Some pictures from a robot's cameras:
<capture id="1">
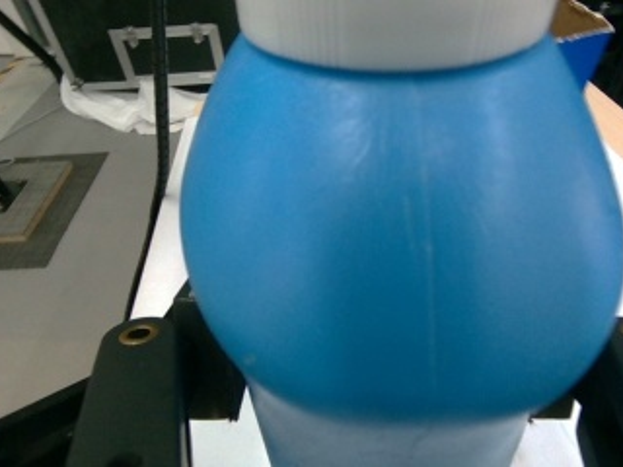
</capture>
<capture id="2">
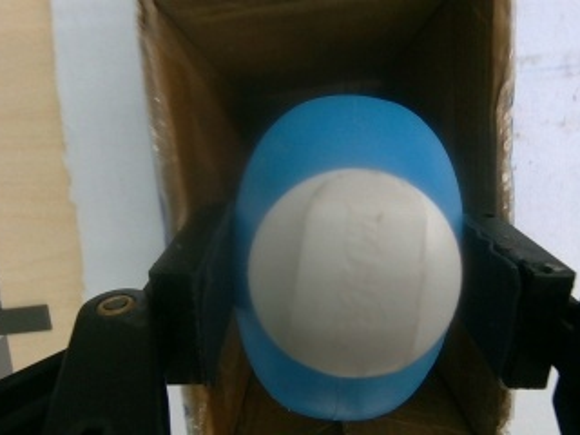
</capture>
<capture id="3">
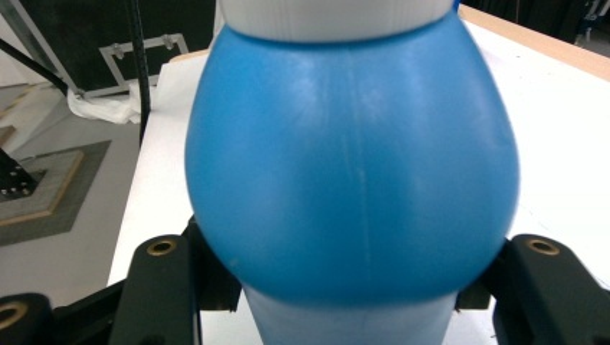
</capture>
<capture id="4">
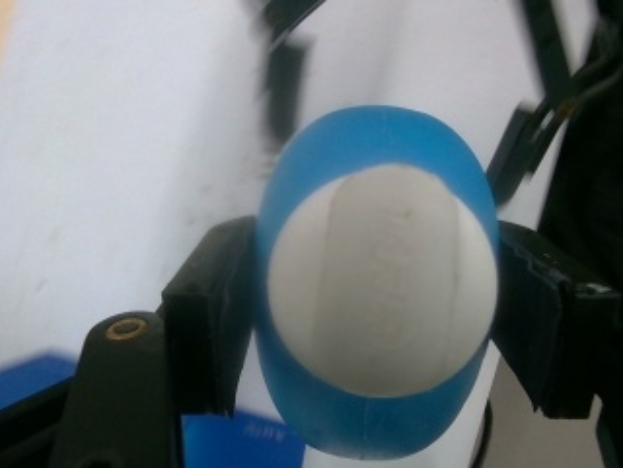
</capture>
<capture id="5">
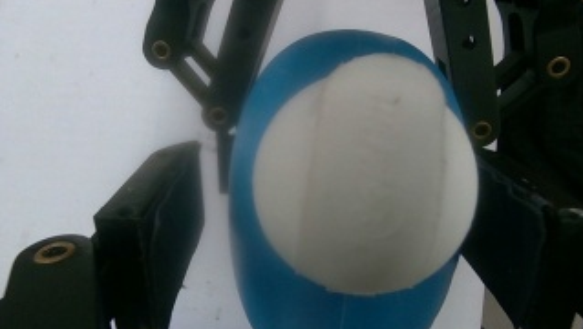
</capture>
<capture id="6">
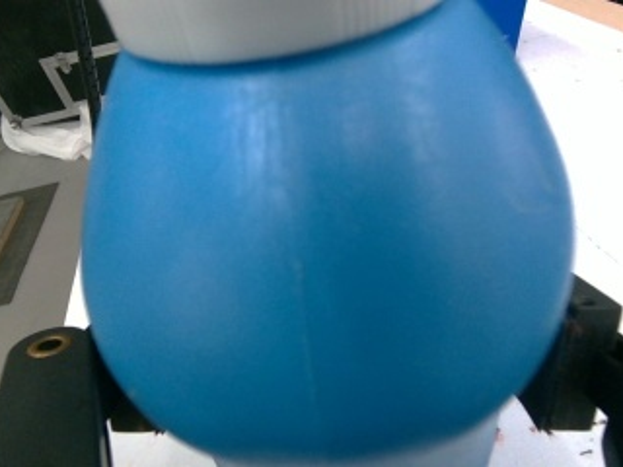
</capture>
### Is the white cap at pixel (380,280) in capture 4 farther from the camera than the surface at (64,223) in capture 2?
no

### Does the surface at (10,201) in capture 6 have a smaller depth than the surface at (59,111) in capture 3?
yes

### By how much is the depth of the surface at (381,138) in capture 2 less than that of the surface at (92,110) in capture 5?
0.28 m

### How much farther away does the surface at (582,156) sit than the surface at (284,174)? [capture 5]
0.37 m

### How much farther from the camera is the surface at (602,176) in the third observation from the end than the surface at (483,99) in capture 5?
0.35 m

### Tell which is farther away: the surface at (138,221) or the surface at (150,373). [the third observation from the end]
the surface at (138,221)

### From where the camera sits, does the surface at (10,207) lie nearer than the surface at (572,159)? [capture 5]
yes

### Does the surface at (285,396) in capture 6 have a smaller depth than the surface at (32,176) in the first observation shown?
yes

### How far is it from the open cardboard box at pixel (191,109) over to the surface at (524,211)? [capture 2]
0.24 m

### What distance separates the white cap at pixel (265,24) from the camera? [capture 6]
0.05 m

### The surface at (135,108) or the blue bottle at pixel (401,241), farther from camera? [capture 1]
the surface at (135,108)

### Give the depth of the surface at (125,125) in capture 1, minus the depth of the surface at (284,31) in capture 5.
1.48 m

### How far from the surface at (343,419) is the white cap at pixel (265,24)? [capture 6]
0.05 m

